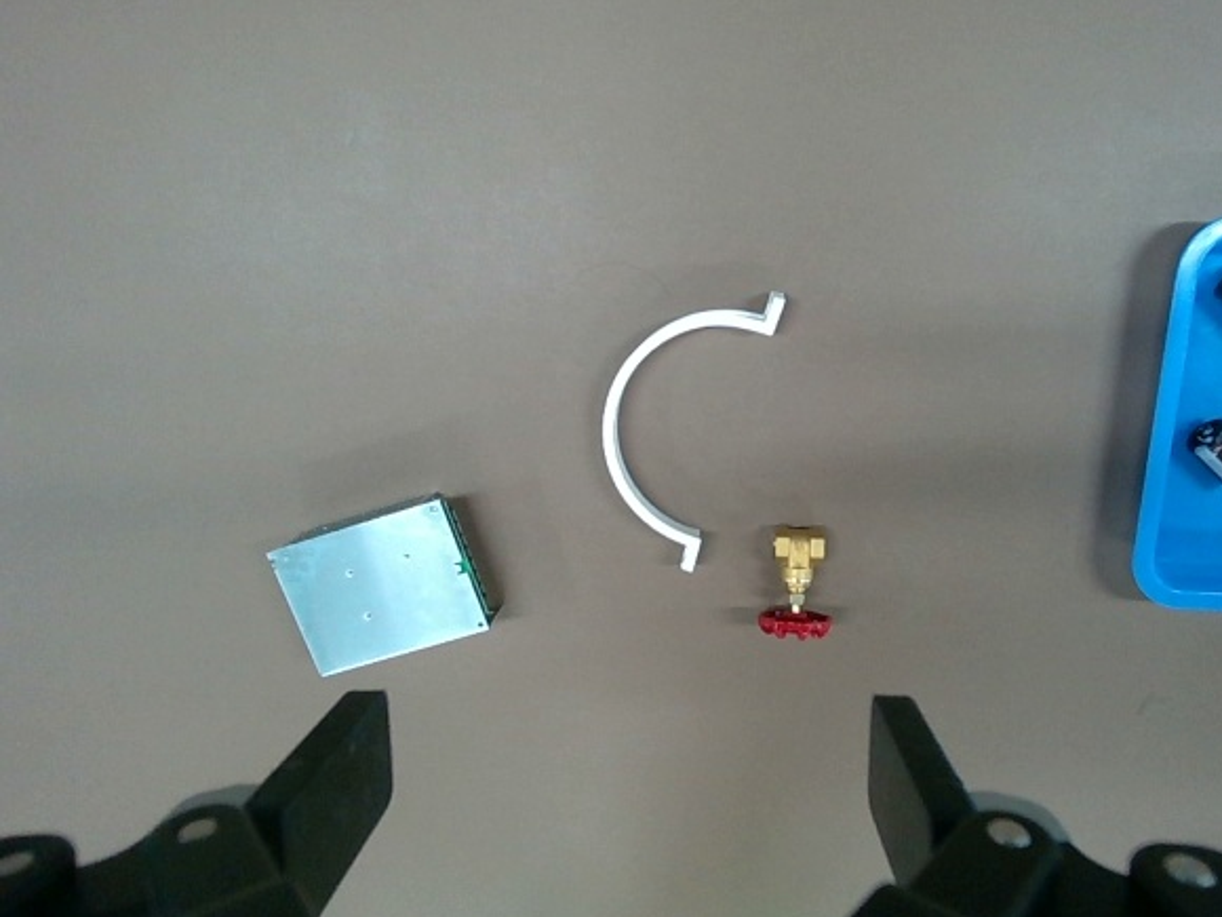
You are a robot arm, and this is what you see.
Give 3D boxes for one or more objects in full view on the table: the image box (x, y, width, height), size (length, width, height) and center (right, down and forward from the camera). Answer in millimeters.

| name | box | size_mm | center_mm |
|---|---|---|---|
| brass valve | [773, 527, 53, 86] | [53, 33, 29] | [131, 75, 569] |

